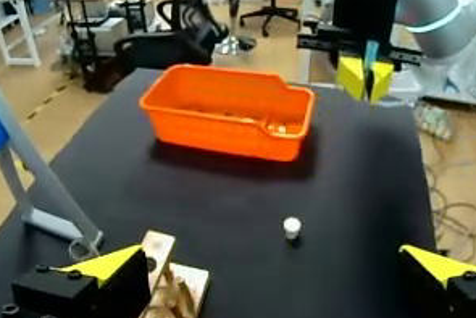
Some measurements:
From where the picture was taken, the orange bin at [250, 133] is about 552 mm away.
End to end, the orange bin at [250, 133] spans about 323 mm.
